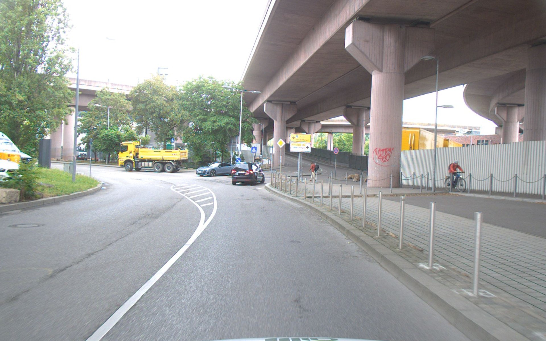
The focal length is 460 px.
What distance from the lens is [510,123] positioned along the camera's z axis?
204ft

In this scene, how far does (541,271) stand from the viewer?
6.78 meters

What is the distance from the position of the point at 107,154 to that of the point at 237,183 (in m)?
39.9

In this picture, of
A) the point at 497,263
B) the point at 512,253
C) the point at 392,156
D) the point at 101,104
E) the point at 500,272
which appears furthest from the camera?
the point at 101,104

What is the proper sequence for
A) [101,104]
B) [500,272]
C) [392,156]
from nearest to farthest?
[500,272] < [392,156] < [101,104]

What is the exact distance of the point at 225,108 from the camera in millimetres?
60866

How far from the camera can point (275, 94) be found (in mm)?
67458

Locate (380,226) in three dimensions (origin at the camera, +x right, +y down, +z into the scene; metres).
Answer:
(2.67, 1.44, 11.89)

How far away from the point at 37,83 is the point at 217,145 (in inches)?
882

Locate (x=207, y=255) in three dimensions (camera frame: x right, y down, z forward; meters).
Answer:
(-1.23, 1.47, 8.03)

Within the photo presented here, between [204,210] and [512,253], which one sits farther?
[204,210]

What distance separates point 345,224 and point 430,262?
473 cm

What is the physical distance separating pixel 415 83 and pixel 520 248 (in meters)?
46.4

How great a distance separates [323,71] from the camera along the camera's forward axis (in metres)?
47.5

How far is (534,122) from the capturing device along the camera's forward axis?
3177 centimetres

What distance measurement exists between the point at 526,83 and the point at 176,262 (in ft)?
107

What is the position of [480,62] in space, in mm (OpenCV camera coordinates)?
(17684, -8719, 39951)

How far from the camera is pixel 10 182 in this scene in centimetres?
1647

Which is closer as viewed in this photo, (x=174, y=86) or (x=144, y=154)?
(x=144, y=154)

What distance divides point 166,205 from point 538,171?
17721 mm

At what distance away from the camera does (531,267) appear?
7.03 m

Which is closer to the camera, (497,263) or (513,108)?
(497,263)

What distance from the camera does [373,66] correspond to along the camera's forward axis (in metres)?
28.3
